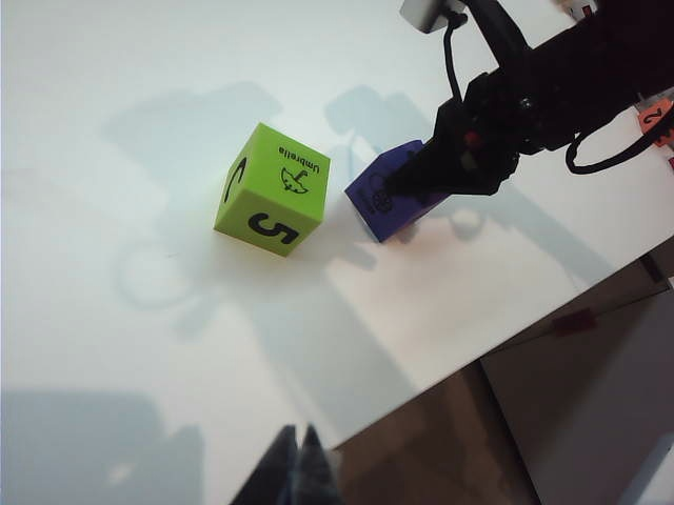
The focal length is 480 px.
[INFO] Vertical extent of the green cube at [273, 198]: 56 millimeters
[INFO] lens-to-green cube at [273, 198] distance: 261 millimeters
